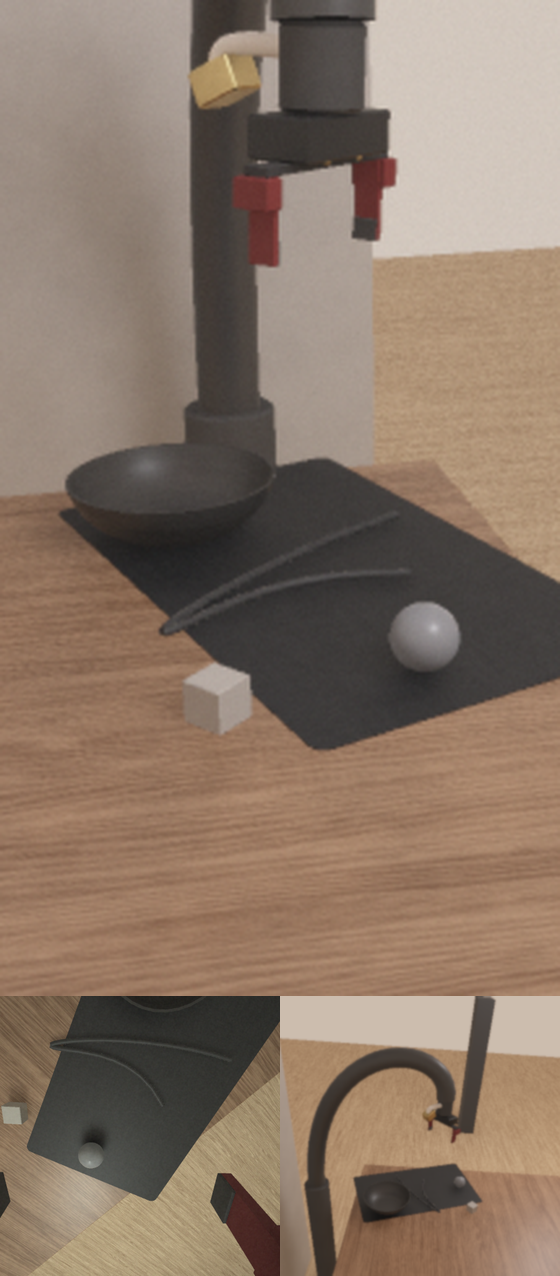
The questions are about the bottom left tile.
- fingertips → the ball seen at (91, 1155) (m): 0.227
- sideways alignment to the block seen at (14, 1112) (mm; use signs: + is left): 145
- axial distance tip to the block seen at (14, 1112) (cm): 22.0
